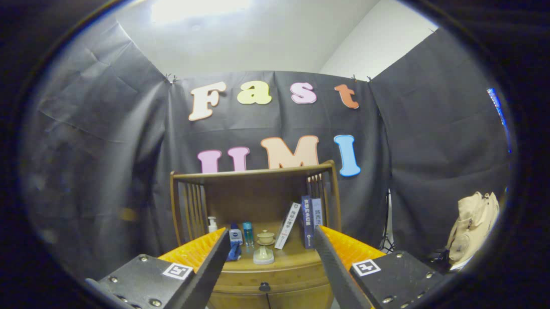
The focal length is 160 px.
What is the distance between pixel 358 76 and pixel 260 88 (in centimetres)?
124.8

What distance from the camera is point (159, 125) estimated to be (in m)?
0.88

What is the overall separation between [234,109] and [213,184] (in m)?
0.58

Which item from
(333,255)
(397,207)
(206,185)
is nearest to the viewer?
(333,255)

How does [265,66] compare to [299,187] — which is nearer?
[299,187]

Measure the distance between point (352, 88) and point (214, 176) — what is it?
4.668 feet

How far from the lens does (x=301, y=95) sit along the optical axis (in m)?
1.15

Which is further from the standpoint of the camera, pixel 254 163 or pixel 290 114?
pixel 290 114

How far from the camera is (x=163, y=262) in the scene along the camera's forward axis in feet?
0.19

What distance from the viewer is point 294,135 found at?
1005mm

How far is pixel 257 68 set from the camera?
2.37m

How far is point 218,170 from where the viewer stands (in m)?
0.89

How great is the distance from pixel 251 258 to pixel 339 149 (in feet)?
2.85

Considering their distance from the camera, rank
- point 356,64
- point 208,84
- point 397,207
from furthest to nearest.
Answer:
point 356,64, point 208,84, point 397,207

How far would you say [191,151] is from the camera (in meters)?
0.92

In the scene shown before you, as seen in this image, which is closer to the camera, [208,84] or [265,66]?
[208,84]

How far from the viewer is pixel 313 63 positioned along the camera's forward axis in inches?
94.29

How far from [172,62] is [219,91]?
177.5cm

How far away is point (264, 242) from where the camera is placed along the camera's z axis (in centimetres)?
64.3

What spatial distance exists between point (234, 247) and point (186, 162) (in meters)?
0.64

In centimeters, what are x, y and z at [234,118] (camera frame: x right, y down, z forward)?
(-25.4, -27.0, 100.8)

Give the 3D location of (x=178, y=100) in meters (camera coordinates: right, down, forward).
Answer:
(-0.733, -0.491, 1.039)

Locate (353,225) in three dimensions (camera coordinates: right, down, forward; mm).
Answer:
(491, 494, 846)
